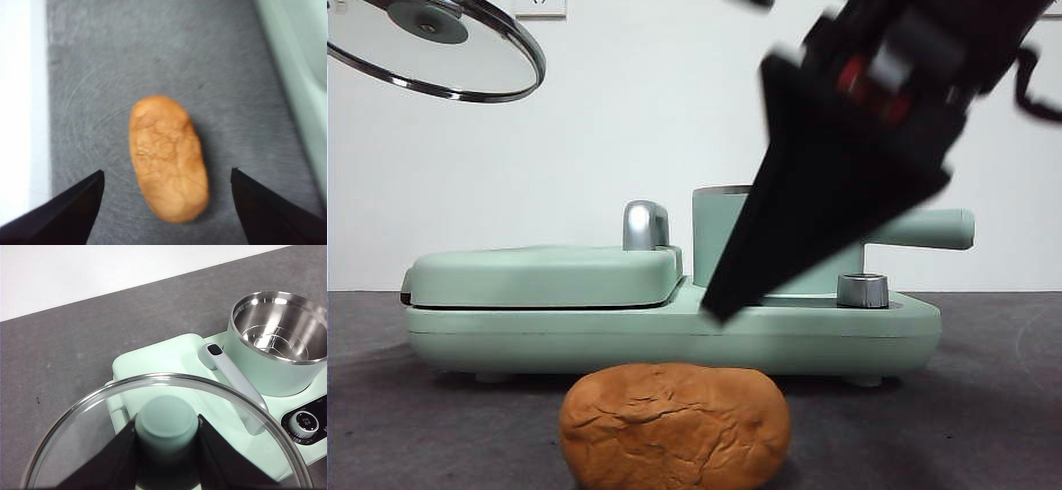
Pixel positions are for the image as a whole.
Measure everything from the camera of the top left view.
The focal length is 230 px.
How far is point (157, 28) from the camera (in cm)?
23.6
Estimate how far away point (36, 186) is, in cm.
19.1
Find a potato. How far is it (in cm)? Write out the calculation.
Location: (168, 159)
Endpoints: (149, 96), (186, 221)
Size in the image = sqrt((186 - 149)^2 + (221 - 96)^2) = 130 px
Actual size: about 9.1 cm
Distance from the camera = focal length * actual size / size in the image = 230 * 9.1 / 130 = 16.1 cm
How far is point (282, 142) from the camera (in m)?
0.203
